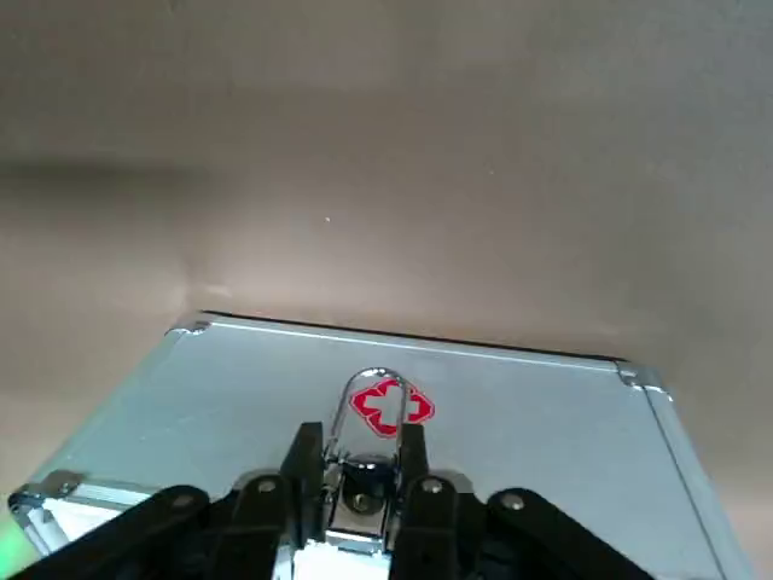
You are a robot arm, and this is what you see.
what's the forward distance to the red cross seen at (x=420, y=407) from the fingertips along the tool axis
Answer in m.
0.04
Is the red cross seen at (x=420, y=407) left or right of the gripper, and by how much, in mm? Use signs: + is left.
-21
